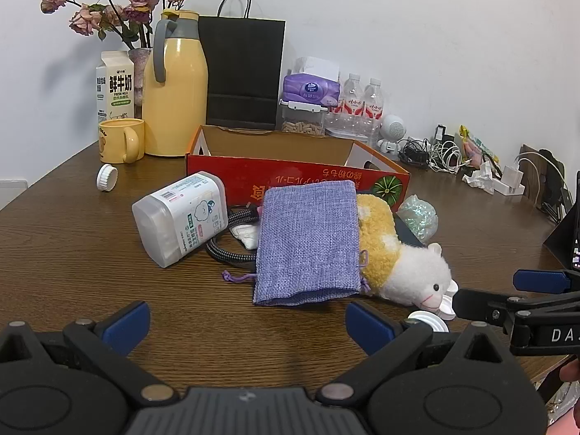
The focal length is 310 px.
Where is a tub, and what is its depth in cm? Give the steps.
Location: (184, 222)
Edges: (141, 238), (225, 198)
Size in the image = sqrt((225 - 141)**2 + (238 - 198)**2) = 93 px
Physical size ~ 9.0 cm
Distance from the camera = focal length * physical size / size in the image = 310 * 9.0 / 93 = 30.0 cm
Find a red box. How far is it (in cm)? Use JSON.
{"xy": [291, 176], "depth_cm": 40.3}
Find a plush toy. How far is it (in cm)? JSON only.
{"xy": [407, 261], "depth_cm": 24.6}
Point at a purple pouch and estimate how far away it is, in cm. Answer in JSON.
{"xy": [306, 242], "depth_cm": 26.3}
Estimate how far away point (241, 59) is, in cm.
65.8
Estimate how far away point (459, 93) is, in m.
0.79
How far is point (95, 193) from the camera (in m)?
0.43
